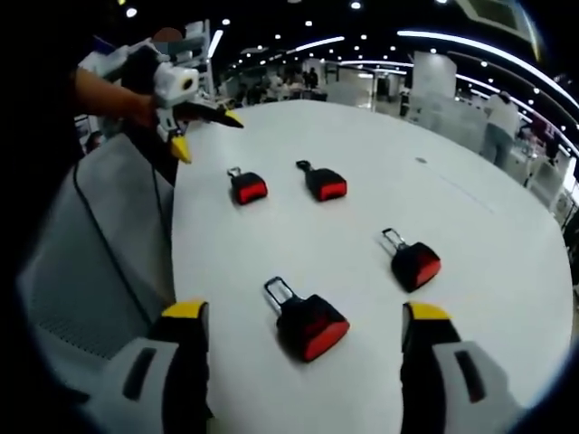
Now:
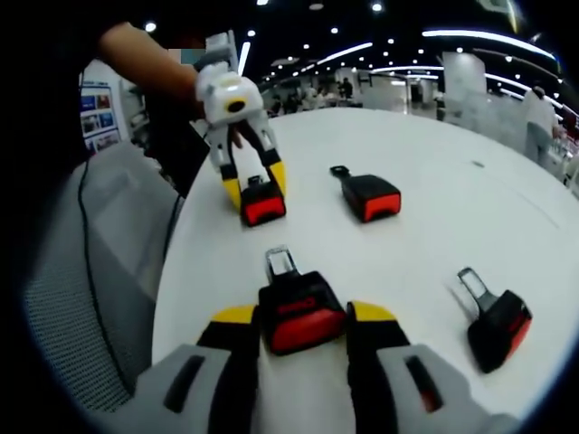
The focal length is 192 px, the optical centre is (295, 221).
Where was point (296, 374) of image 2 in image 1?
[285, 293]
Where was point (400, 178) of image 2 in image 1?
[350, 170]
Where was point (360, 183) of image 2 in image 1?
[318, 175]
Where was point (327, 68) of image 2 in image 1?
[295, 58]
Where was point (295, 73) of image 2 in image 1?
[262, 62]
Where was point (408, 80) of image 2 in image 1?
[376, 73]
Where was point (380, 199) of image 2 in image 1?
[332, 186]
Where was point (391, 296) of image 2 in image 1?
[339, 245]
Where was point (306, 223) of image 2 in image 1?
[279, 203]
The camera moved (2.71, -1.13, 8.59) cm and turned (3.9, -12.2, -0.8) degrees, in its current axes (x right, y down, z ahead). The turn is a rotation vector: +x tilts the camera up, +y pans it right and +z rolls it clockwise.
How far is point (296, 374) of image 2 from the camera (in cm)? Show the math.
Same point in image 1: (285, 293)
Lens distortion: too large to triangulate
Estimated depth ≈ 9.2 cm
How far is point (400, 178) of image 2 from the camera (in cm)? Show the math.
Same point in image 1: (350, 170)
Lens distortion: too large to triangulate
Estimated depth ≈ 26.5 cm
